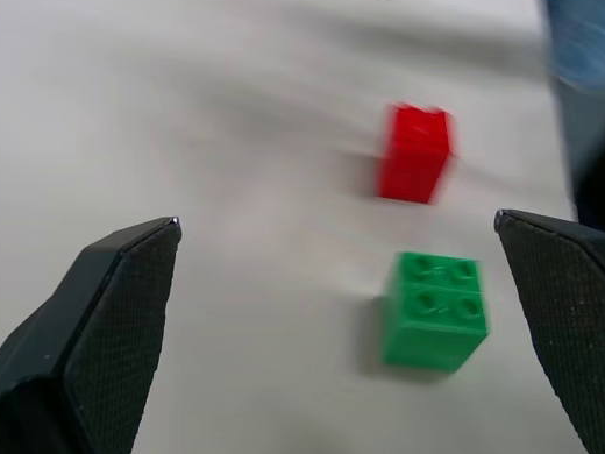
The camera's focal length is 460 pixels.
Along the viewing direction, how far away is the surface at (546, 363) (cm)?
8.4 cm
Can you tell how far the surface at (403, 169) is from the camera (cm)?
23.0 cm
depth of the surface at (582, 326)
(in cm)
7.4 cm
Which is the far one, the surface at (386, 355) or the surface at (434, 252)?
the surface at (434, 252)
